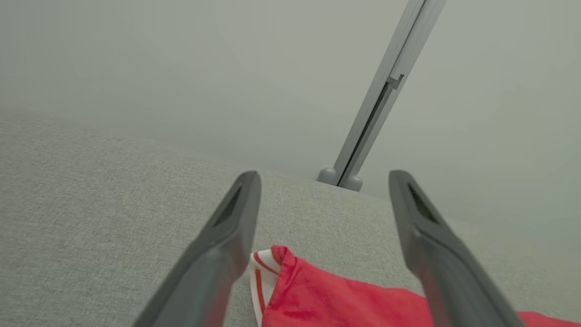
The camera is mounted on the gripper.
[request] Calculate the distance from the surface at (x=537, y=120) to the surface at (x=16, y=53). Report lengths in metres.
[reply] 1.125 metres.
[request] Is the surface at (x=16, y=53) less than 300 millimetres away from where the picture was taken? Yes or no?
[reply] No.
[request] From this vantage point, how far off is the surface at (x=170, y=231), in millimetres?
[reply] 269 millimetres.
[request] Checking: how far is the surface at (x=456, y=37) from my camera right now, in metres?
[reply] 0.632 metres.
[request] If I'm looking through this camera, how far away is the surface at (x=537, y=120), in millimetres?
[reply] 724 millimetres.
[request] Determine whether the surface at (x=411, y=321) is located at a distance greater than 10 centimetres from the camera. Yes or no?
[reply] Yes.
